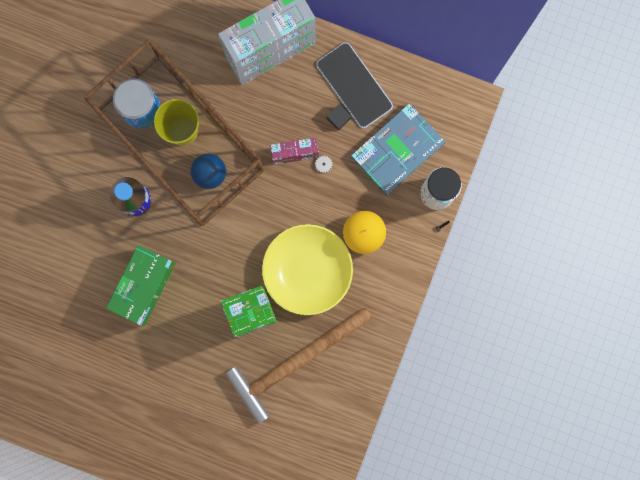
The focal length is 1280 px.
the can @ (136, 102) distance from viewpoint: 2.3m
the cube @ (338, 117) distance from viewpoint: 2.4m
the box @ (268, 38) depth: 2.2m
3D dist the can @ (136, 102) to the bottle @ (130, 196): 0.2m
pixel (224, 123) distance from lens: 2.3m
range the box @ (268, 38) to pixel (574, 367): 1.3m
